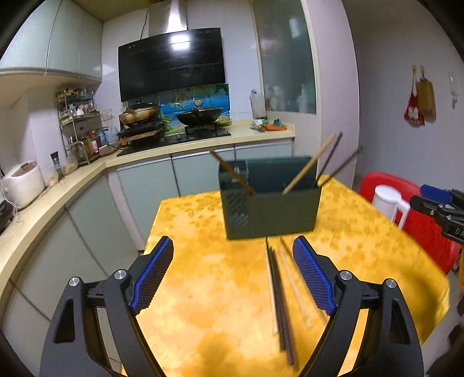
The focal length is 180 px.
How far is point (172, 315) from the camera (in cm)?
23.4
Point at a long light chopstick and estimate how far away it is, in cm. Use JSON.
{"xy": [331, 139], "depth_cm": 27.2}
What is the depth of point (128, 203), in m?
1.023
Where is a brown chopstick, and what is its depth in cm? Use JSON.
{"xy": [224, 164], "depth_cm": 28.7}
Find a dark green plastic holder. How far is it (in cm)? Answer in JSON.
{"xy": [269, 212], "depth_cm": 35.9}
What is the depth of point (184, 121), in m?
1.091
